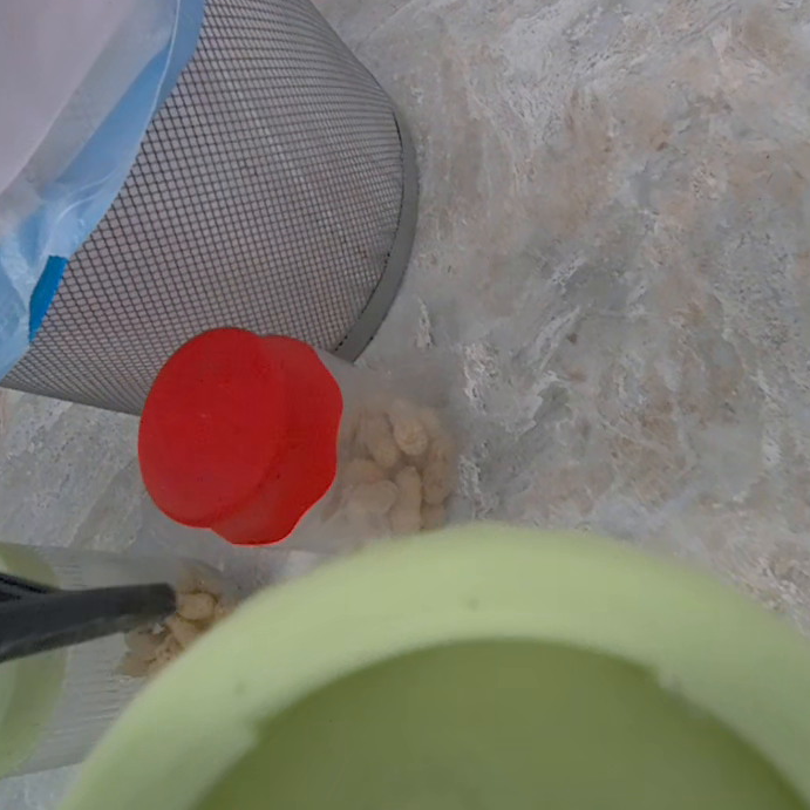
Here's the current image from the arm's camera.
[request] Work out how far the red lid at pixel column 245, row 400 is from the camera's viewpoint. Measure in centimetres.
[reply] 26.6 cm
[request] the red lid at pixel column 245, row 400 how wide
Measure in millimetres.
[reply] 71 mm
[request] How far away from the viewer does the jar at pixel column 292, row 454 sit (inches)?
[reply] 10.4 in
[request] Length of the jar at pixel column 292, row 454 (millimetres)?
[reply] 133 mm
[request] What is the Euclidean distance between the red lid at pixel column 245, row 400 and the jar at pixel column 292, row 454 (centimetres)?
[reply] 2.4 cm
